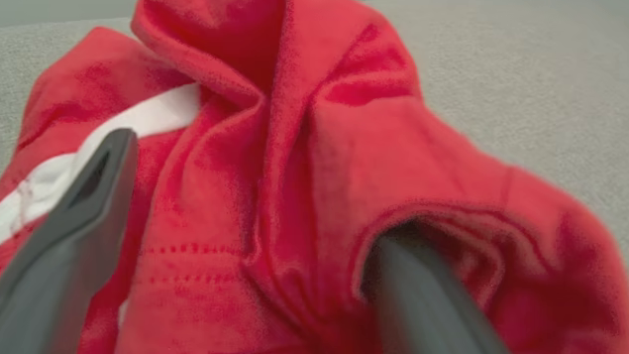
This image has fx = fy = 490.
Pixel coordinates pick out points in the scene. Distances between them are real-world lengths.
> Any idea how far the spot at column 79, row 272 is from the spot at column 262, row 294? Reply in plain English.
As the crow flies, the spot at column 79, row 272 to the spot at column 262, row 294 is 36 mm.
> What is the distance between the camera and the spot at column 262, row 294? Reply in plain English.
The spot at column 262, row 294 appears at a camera distance of 97 mm.
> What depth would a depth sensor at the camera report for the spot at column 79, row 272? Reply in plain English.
Measured from the camera, the spot at column 79, row 272 is 73 mm away.
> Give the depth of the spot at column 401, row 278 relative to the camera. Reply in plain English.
The spot at column 401, row 278 lies at roughly 75 mm from the camera.
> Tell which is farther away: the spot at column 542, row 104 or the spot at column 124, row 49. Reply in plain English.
Depth comparison of the spot at column 542, row 104 and the spot at column 124, row 49: the farther is the spot at column 542, row 104.
